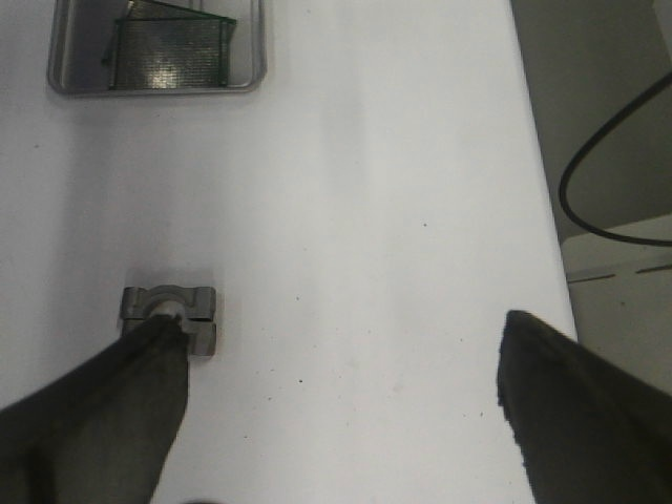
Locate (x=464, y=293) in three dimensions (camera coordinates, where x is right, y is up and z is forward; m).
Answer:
(0.078, -0.039, 0.314)

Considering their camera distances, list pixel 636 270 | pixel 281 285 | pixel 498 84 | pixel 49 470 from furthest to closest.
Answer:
pixel 636 270 > pixel 498 84 > pixel 281 285 > pixel 49 470

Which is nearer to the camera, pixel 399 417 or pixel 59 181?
pixel 399 417

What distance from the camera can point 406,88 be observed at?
356 mm

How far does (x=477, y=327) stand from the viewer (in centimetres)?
30.8

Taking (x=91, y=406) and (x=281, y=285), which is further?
(x=281, y=285)

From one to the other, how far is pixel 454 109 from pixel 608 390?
29.8cm

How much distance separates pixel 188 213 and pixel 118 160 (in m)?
0.060

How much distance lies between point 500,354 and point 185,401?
0.224ft

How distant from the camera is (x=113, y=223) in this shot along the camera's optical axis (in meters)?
0.324

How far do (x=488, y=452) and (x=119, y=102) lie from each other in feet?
1.040

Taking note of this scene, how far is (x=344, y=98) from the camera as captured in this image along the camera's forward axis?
353mm

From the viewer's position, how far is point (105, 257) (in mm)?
317

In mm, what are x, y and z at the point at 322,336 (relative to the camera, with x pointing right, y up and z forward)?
(-8, -64, 305)

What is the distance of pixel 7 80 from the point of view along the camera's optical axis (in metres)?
0.352

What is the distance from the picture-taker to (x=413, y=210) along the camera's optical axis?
1.082 ft

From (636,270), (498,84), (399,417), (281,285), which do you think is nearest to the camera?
(399,417)

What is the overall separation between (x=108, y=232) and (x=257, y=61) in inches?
5.94

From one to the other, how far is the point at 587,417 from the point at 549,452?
1.6 cm

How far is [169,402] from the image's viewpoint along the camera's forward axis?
10.1 cm

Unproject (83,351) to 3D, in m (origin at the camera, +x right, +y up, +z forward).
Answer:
(-0.147, -0.071, 0.301)

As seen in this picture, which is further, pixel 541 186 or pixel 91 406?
pixel 541 186

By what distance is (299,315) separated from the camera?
30.9cm
